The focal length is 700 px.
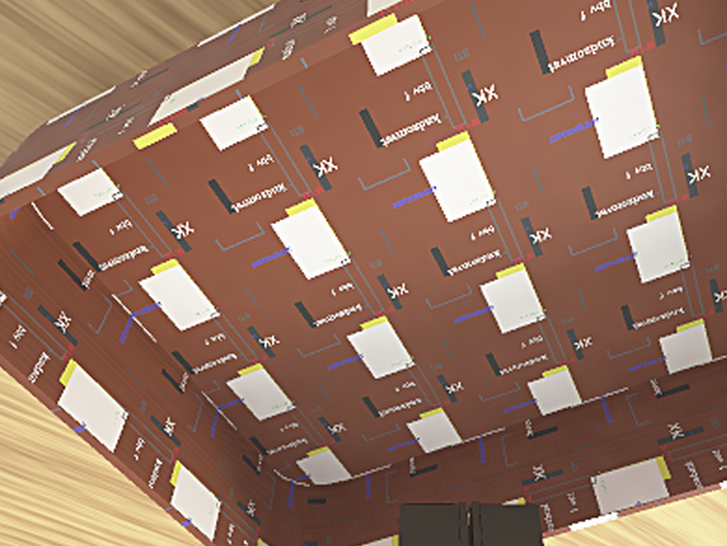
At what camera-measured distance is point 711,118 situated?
201 millimetres

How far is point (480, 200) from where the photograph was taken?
0.219 m

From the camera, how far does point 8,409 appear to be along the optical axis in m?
0.279

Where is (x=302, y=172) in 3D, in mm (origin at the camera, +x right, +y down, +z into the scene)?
(-18, -30, 215)

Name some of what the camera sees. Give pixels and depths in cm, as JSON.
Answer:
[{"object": "bin", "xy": [496, 222], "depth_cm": 22.3}]

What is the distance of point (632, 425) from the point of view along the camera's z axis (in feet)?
0.815

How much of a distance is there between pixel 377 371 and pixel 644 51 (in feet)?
0.456

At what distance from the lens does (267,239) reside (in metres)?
0.229

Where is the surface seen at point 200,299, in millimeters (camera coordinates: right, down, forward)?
(-55, 9, 243)

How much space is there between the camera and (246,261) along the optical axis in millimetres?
234

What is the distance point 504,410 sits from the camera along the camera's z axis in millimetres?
271

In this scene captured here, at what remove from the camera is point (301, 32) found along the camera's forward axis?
15.4 centimetres
